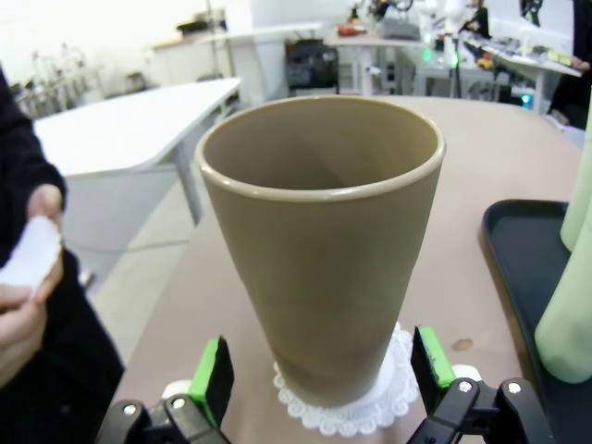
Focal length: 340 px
**Question:** Which object lies further away from the lens, the surface at <482, 132> or the surface at <345, 342>?
**Answer:** the surface at <482, 132>

**Question:** I'm wondering how far the surface at <267, 83> is from the surface at <253, 102>. Answer in mm.
**Answer:** 246 mm

**Question:** What's the camera depth reading for the white scalloped coaster @ <388, 391> in mm?
**Answer:** 189 mm

**Question:** Give me the direct distance from the white scalloped coaster @ <388, 391> to the surface at <270, 420>. Answer in mm.
**Answer:** 75 mm

**Question:** Let me know the depth of the surface at <270, 420>. Answer in mm.
**Answer:** 182 mm

**Question:** depth of the surface at <267, 147>
Answer in mm.
**Answer:** 145 mm

**Question:** Measure the surface at <482, 132> to the surface at <351, 296>, straight line. Answer in mm.
**Answer:** 510 mm

**Question:** Would you say the surface at <351, 296> sits under 60 mm away from the camera? Reply YES or NO.
**Answer:** NO

